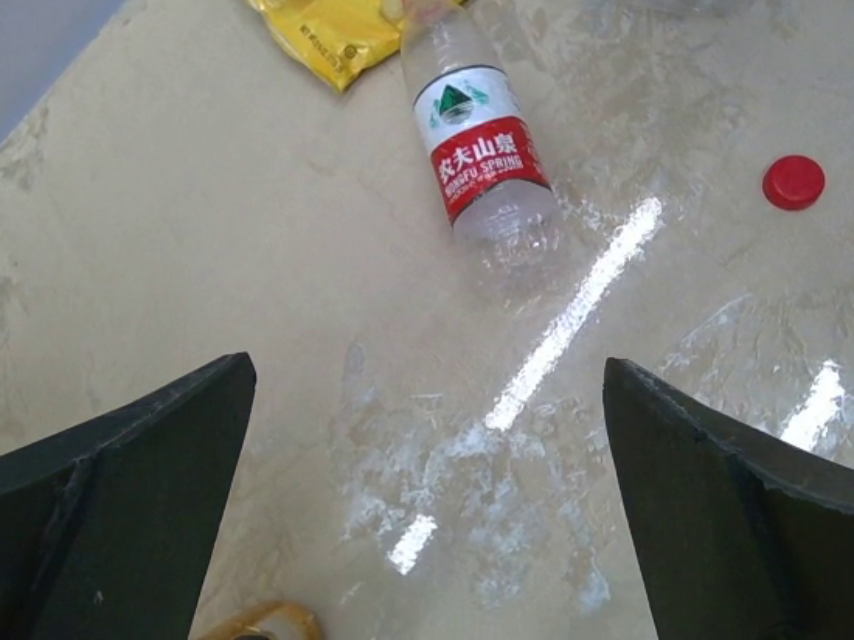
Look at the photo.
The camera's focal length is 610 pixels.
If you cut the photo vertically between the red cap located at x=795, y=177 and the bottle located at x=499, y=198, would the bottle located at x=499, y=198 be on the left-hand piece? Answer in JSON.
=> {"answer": "yes"}
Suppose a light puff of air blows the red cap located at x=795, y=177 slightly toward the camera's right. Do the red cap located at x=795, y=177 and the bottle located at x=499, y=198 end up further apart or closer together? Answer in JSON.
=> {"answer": "further apart"}
